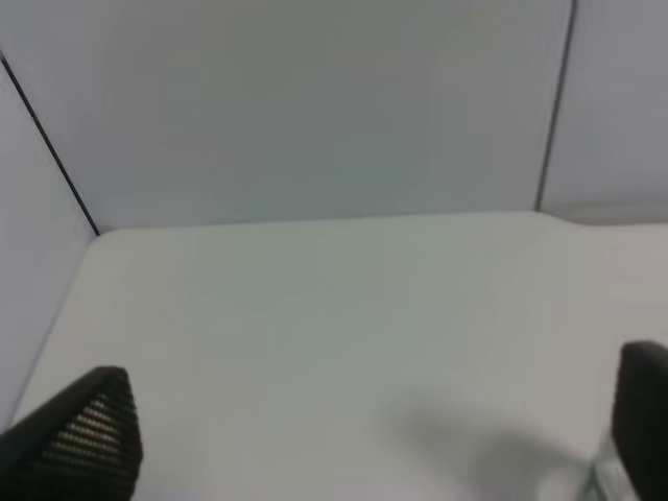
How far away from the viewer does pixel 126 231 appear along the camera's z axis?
615 millimetres

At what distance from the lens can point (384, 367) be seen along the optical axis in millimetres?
458

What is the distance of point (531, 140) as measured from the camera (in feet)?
1.731

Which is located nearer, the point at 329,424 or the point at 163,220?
the point at 329,424

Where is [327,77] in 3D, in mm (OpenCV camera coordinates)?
(-5, -130, 492)

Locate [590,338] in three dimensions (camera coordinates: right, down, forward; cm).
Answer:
(18.7, 6.8, 46.5)

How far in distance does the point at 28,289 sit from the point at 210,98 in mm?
206

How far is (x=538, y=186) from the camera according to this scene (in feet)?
1.839

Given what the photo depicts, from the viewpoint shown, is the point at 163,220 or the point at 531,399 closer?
the point at 531,399

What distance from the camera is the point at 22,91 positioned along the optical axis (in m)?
0.500

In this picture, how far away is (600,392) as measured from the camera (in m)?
0.429

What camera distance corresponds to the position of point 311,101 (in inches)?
20.03

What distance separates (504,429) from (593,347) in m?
0.100

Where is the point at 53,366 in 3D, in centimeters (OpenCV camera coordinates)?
(-21.2, 9.2, 48.7)

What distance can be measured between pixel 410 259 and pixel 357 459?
0.644 feet

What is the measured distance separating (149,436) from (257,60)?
282 millimetres

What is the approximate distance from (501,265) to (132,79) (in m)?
0.333

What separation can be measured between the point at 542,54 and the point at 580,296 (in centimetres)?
18.6

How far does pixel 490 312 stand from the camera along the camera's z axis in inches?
19.36

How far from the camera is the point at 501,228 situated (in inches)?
22.43
